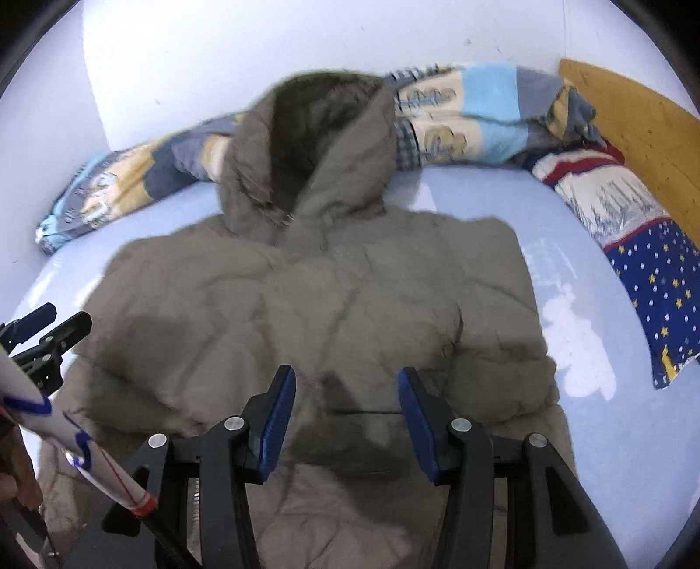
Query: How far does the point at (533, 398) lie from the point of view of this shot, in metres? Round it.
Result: Approximately 0.15 m.
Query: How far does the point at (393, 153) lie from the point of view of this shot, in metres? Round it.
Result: Approximately 0.31 m.
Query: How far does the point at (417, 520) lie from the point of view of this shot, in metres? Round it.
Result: Approximately 0.11 m.
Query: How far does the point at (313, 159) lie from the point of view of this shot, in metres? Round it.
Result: Approximately 0.39 m.
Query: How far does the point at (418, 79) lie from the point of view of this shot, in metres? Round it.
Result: Approximately 0.43 m.
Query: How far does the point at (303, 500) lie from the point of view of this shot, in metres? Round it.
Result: Approximately 0.13 m.
